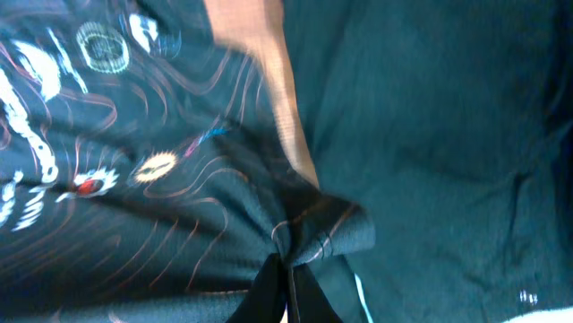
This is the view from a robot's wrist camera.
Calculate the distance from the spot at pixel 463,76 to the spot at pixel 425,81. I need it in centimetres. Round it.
4 cm
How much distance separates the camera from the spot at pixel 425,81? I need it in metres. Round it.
0.27 m
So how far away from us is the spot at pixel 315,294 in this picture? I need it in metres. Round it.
0.06 m
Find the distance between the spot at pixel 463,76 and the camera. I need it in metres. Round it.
0.27 m
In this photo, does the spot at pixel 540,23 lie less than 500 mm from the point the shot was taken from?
yes
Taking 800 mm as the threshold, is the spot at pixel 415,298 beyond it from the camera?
no
